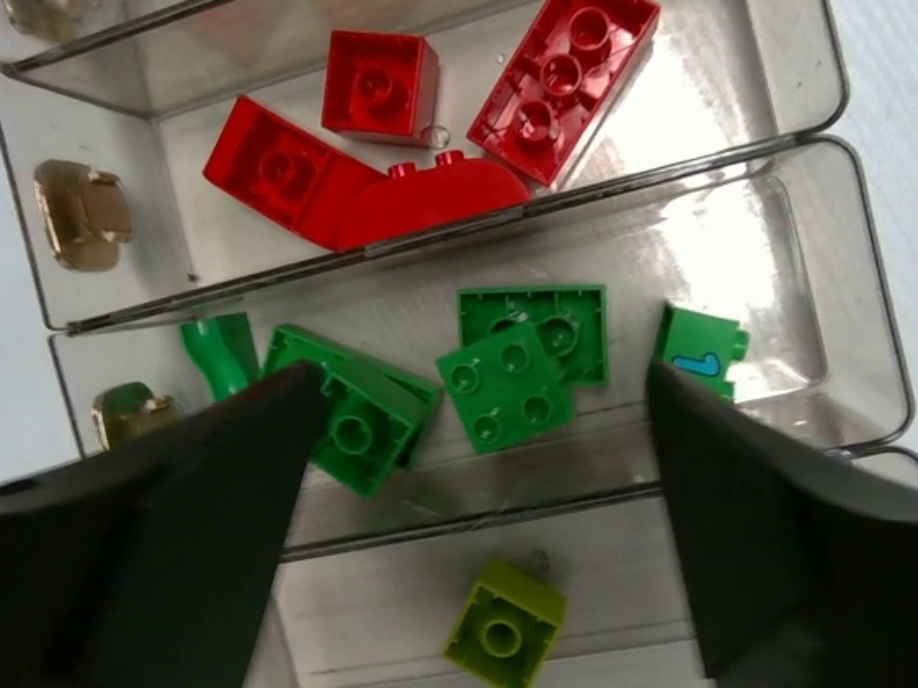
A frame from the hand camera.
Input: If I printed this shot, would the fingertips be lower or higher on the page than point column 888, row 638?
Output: Higher.
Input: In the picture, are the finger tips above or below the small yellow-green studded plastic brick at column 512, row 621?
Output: Above.
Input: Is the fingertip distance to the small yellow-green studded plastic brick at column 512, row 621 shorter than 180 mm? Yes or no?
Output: Yes.
